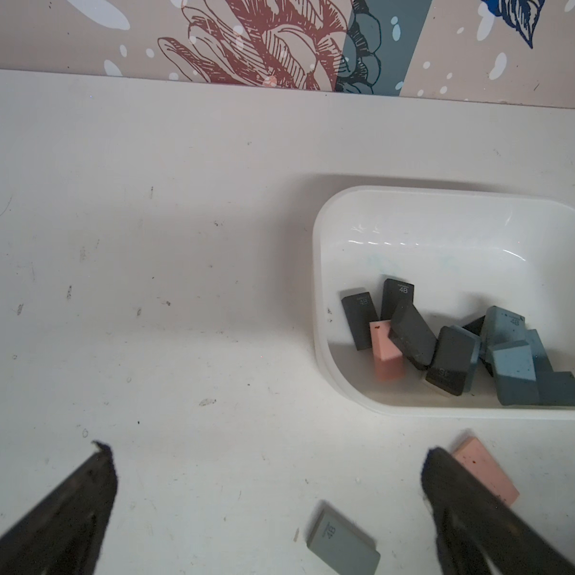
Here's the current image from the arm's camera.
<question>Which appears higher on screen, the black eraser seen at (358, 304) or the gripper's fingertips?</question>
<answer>the black eraser seen at (358, 304)</answer>
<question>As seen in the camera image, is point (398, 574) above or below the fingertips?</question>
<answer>below</answer>
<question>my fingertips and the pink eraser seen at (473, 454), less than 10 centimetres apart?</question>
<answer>no</answer>
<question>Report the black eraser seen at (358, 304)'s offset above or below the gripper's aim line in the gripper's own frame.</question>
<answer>down: 5.6 centimetres</answer>
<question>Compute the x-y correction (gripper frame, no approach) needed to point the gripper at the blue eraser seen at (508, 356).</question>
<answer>right: 18.0 centimetres and down: 6.6 centimetres</answer>
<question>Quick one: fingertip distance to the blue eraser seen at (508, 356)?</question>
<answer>about 23.0 centimetres</answer>
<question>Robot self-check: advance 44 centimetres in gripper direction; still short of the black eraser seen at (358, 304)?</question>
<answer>no</answer>
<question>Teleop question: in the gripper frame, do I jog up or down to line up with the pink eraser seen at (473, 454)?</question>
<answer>down</answer>
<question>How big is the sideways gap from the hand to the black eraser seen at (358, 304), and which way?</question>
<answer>right: 8.1 centimetres</answer>
